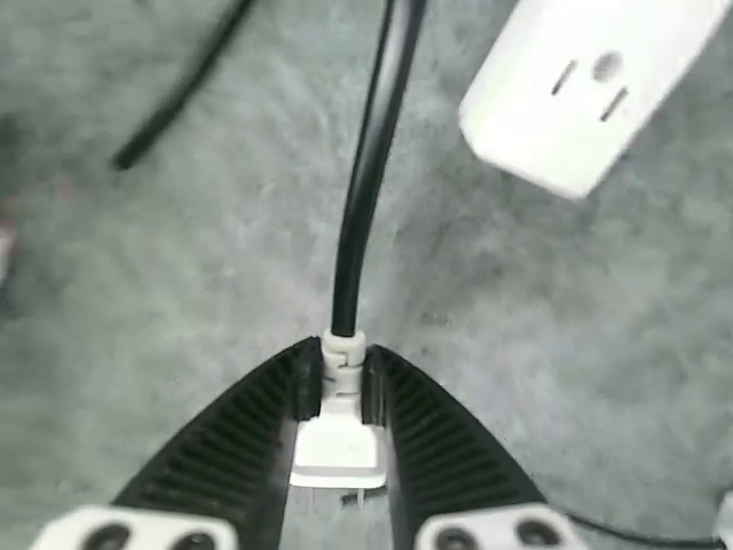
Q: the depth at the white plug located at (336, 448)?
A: Its depth is about 13.3 cm.
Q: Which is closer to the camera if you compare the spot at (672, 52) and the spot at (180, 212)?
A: The spot at (672, 52) is the nearer one.
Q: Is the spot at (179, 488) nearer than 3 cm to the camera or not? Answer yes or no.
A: no
